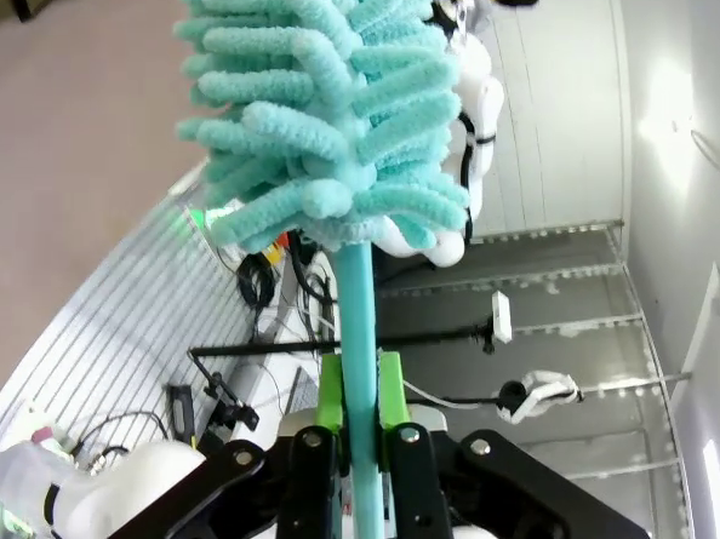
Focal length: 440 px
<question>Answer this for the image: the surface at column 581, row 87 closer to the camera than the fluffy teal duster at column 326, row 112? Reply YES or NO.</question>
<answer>NO</answer>
